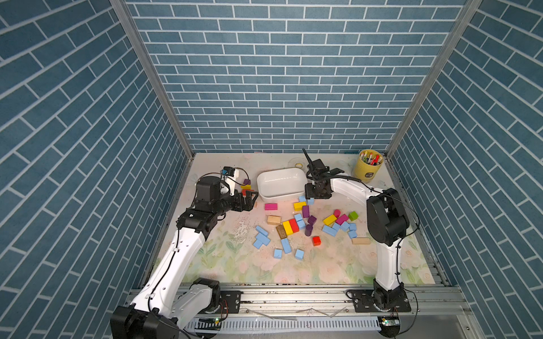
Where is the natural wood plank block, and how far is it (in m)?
(356, 241), 0.897 m
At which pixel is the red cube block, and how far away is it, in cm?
(317, 241), 88.3 cm
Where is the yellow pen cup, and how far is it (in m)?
(370, 161), 1.068 m
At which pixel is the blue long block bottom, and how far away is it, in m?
(287, 248), 0.875 m
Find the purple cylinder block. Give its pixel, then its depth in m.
(308, 231), 0.915 m
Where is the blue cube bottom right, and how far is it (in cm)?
(300, 254), 83.9 cm
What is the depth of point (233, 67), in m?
0.882
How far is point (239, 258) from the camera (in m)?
0.856
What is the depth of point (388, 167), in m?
1.221
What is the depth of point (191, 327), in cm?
70.7
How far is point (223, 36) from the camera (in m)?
0.795
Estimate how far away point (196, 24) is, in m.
0.766
